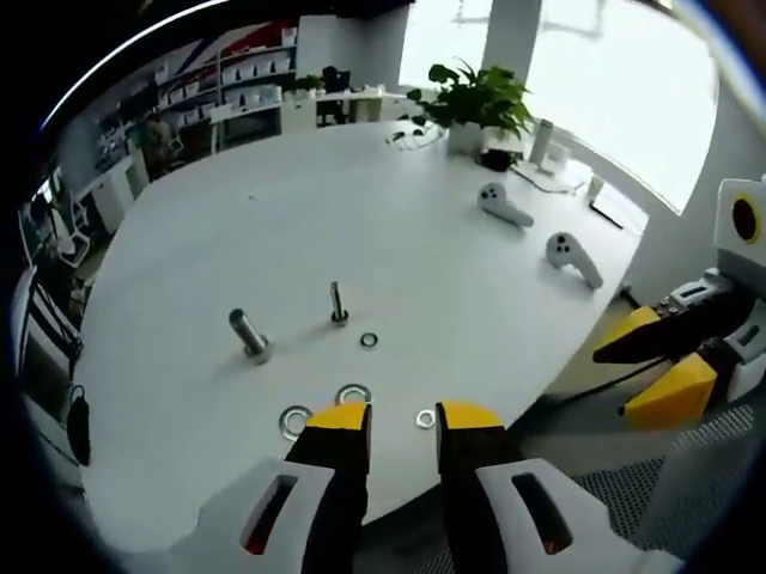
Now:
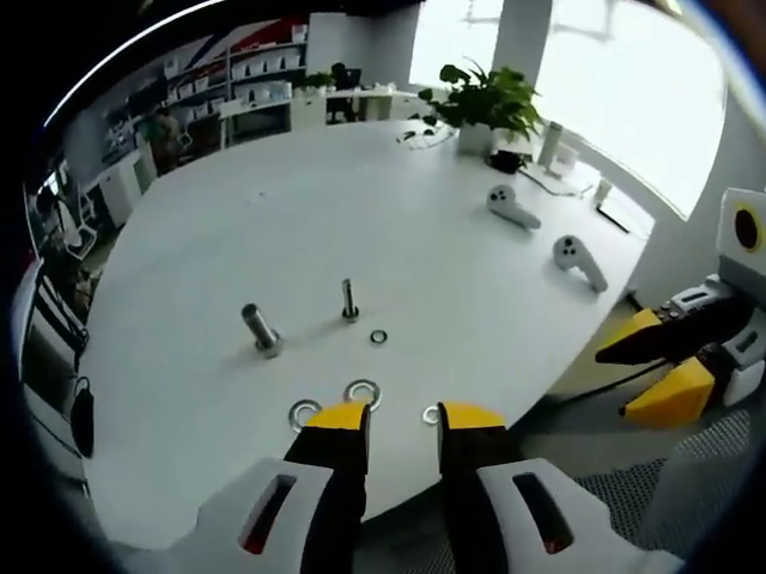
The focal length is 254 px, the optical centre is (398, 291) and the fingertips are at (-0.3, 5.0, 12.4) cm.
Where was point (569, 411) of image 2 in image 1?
[567, 412]
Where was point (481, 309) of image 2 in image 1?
[474, 309]
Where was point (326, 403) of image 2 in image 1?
[316, 408]
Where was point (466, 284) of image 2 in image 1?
[458, 284]
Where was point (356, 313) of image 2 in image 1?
[345, 317]
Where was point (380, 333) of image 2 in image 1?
[370, 336]
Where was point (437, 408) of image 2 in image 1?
[433, 410]
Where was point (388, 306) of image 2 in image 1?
[379, 308]
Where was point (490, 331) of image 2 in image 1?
[483, 331]
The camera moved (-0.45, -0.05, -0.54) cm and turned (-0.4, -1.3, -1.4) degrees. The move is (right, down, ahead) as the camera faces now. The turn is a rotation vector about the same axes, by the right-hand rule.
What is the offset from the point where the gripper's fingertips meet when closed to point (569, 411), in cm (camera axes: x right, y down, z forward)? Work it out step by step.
Same point in image 1: (567, 412)
Lens distortion: too large to triangulate
Estimated depth ≈ 20.6 cm
Right of the camera ≈ 18.4 cm
Down from the camera ≈ 13.0 cm
From the fingertips = (right, down, depth) - fingertips = (18.4, 13.0, 20.6) - (-0.3, 5.0, 12.4) = (18.7, 8.0, 8.2) cm
If I closed now, would that point be between the fingertips? no
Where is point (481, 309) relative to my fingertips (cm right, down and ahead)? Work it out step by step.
Same point in image 1: (474, 309)
Lens distortion: small
Without the rotation = (474, 309) rotated by (0.4, 1.3, 1.4) degrees = (480, 309)
Disparity in x = 480 - 481 = -1 px, too small to triangulate
Estimated depth ≈ 31.9 cm
Right of the camera ≈ 10.8 cm
Down from the camera ≈ 2.2 cm
From the fingertips = (right, down, depth) - fingertips = (10.8, 2.2, 31.9) - (-0.3, 5.0, 12.4) = (11.1, -2.8, 19.5) cm
If I closed now, would that point be between the fingertips? no
